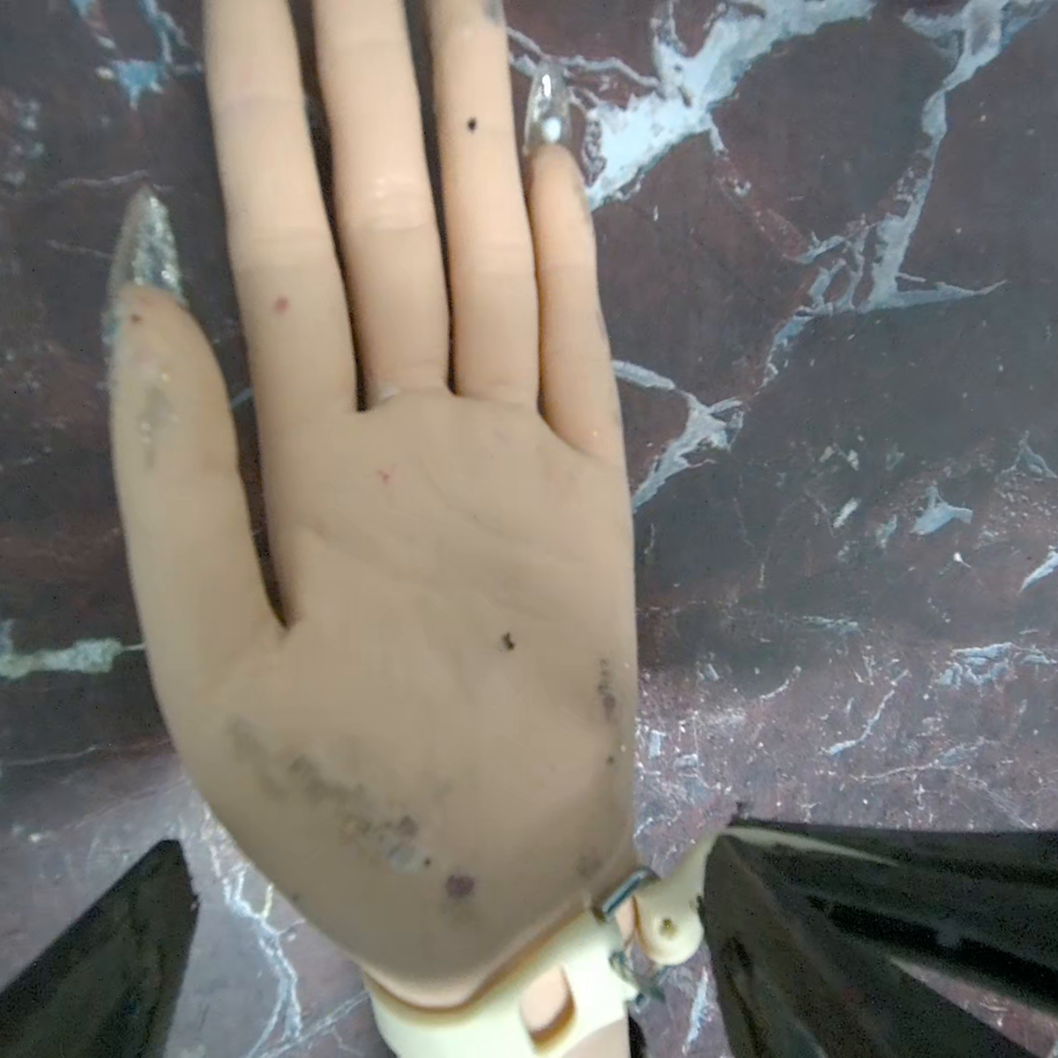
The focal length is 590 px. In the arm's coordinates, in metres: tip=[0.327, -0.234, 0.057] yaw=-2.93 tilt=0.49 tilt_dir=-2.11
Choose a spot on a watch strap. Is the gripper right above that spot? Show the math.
Watch strap: pixel (503, 1007)
Going straight down, the gripper lands at: (444, 862)
Gap right in the picture ≈ 0.009 m
Gap up in the picture ≈ -0.022 m
Picture right, in the arm's axes = (cos(yaw), sin(yaw)) = (cos(-2.93), sin(-2.93)) = (-0.978, -0.210)
Picture up, in the arm's axes = (-sin(yaw), cos(yaw)) = (0.210, -0.978)
Move = gap right × picture right + gap up × picture up = 0.009 × (-0.978, -0.210) + (-0.022) × (0.210, -0.978) = (-0.013, 0.020) m
New position = tip + move = (0.327, -0.234) + (-0.013, 0.020) = (0.314, -0.214) m
Length of the move = √((-0.013)² + 0.020²) = 0.024 m
Lined up (within 0.02 m)? 0.024 ≥ 0.02, so no
